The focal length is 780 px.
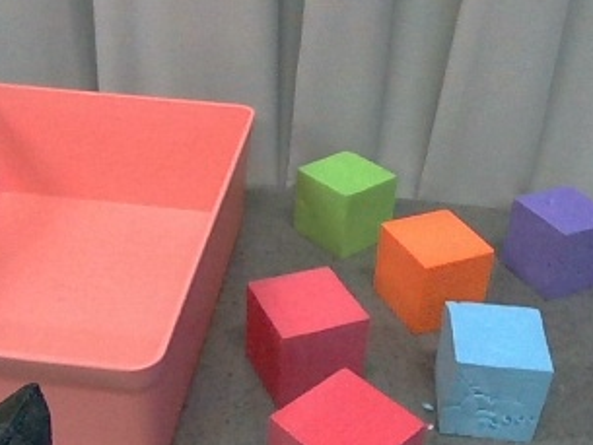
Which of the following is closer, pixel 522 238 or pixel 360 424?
pixel 360 424

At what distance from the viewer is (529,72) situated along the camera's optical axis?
2.133 feet

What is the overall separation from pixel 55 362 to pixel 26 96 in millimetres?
354

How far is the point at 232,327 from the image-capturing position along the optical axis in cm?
55.5

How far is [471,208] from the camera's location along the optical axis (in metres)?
0.724

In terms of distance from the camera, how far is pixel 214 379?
1.654 feet

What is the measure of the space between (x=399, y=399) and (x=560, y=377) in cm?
11.7

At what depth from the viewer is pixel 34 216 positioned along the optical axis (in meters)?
0.665

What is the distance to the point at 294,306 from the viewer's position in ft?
1.574

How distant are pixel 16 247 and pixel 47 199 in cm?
8.1

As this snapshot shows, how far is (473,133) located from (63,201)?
36.7 centimetres

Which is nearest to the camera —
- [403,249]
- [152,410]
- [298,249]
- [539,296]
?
[152,410]

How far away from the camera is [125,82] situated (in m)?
0.720

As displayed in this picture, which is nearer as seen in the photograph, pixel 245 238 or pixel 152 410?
pixel 152 410

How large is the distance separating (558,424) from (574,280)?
0.152 meters

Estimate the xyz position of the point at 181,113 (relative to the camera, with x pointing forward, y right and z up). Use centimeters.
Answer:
(64.3, -9.4, 8.8)

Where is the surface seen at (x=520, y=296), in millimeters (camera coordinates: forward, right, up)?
(606, 175, -59)

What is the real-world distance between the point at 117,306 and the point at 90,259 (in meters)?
0.068

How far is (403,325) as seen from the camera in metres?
0.566

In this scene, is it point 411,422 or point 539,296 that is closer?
point 411,422

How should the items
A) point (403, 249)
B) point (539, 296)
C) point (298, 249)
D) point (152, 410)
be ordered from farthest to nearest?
point (298, 249)
point (539, 296)
point (403, 249)
point (152, 410)

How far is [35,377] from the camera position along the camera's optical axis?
36.9cm

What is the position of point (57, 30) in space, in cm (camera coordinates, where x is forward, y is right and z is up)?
(70.4, -21.3, 17.1)
